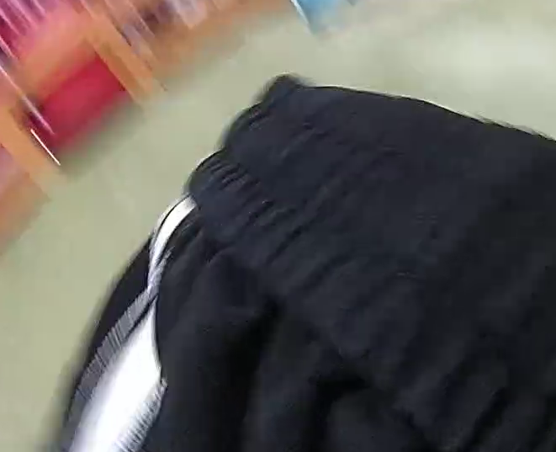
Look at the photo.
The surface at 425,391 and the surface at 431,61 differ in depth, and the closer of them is the surface at 425,391.
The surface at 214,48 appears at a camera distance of 1053 mm.
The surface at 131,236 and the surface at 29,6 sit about 2051 mm from each other.
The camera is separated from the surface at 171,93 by 976 mm.
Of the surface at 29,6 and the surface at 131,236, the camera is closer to the surface at 131,236.
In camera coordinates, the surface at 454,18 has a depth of 514 mm.
